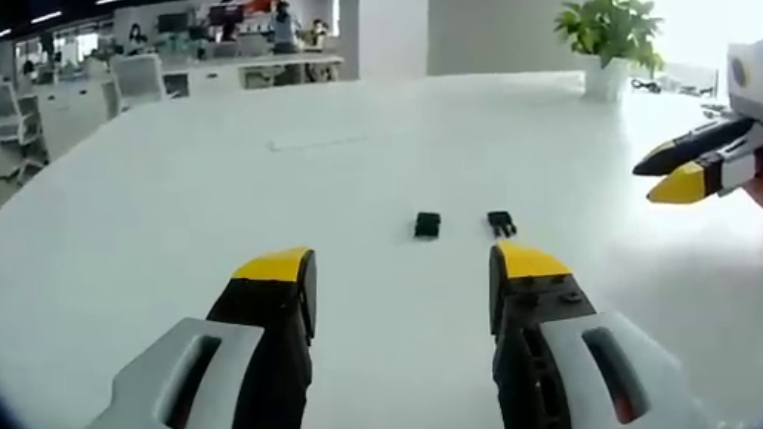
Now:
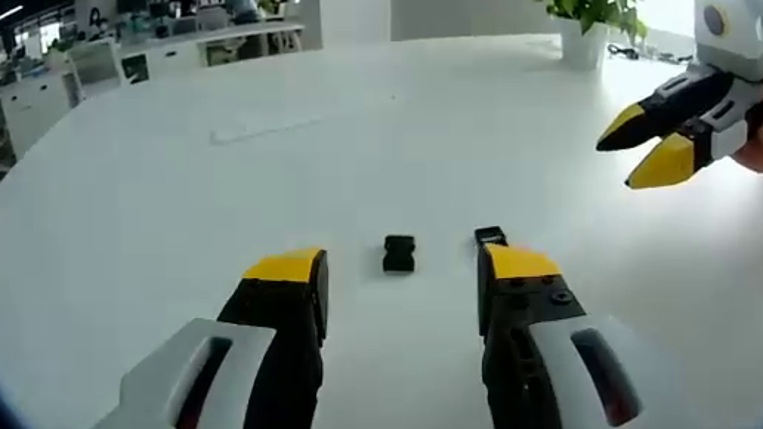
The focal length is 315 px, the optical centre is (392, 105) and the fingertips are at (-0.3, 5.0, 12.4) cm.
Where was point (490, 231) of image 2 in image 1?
[500, 215]
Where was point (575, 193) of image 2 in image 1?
[594, 214]
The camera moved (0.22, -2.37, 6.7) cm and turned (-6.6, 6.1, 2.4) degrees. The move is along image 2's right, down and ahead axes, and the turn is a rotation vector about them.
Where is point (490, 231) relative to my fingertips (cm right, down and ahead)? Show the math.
In image 1: (500, 215)
Lens distortion: small
Corrected for the turn = (500, 215) rotated by (6.6, -6.1, -2.4) degrees = (464, 169)
Parallax in y = 169 - 231 = -62 px
Pixels from centre = 169 - 105 = 64 px
Depth = (focal length * move down - pixels from centre * move ahead) / parallax = (315 * (-2.37) - 64 * 6.7) / (-62) = (-746.55 - 428.8) / (-62) = -1175.35 / (-62) = 19.0 cm
Right of the camera: about 6.5 cm
Down from the camera: about 8.4 cm
Offset = (right, down, depth) - fingertips = (6.5, 8.4, 19.0) - (-0.3, 5.0, 12.4) = (6.8, 3.4, 6.6) cm
Is that point where the fingertips would close? no
